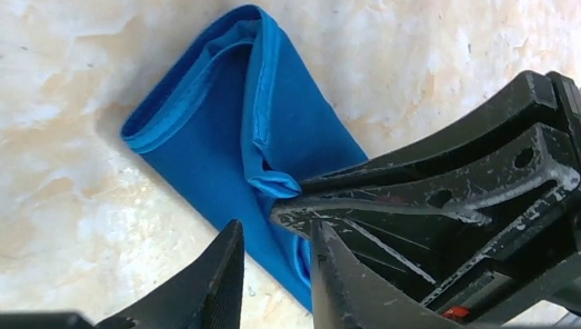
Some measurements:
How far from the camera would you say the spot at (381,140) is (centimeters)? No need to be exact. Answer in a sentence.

In camera coordinates, the spot at (381,140) has a depth of 30 cm.

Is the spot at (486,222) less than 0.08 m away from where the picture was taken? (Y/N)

N.

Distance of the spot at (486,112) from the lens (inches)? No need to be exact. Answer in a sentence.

The camera is separated from the spot at (486,112) by 7 in.

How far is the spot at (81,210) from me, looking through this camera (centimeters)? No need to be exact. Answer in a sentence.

The spot at (81,210) lies at roughly 19 cm from the camera.

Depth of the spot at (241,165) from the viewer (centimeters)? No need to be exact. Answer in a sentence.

The depth of the spot at (241,165) is 22 cm.

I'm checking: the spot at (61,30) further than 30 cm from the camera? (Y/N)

N.

